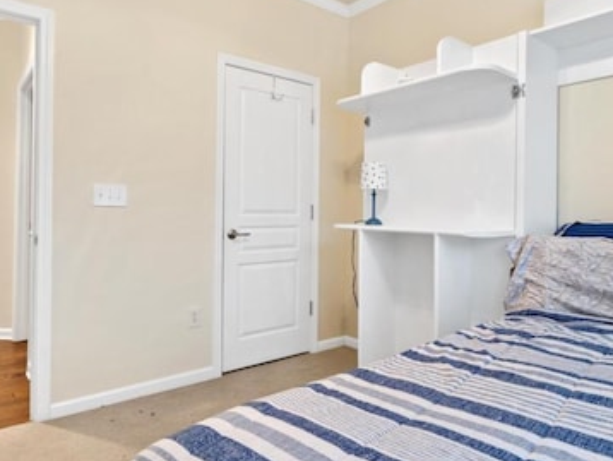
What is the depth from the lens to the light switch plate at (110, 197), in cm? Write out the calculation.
Edges: (92, 195), (128, 195)
Actual size parallel to the image plane ≈ 20.1 cm
Size in the image = 128 − 92 = 36 px
Focal length ≈ 480 px
Distance = focal length × actual size ÷ size in the image = 480 × 20.1 ÷ 36 = 268.0 cm
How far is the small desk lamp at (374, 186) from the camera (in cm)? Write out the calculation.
Edges: (374, 162), (374, 226)
Actual size parallel to the image plane ≈ 39.1 cm
Size in the image = 226 − 162 = 64 px
Distance = focal length × actual size ÷ size in the image = 480 × 39.1 ÷ 64 = 293.2 cm
